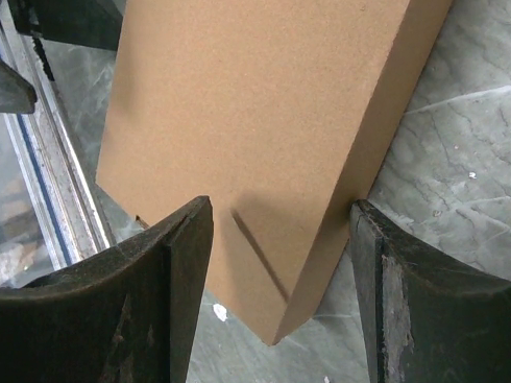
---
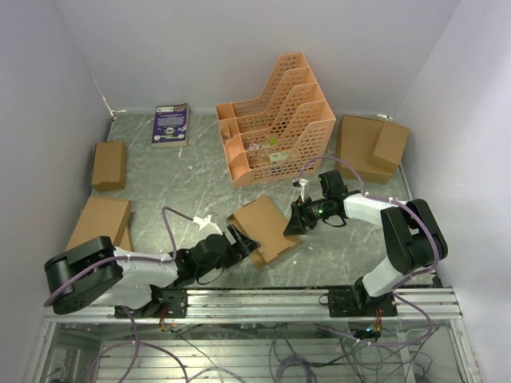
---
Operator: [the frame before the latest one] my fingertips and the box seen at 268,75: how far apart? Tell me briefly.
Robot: The distance from the fingertips to the box seen at 268,75 is 1.8 inches.
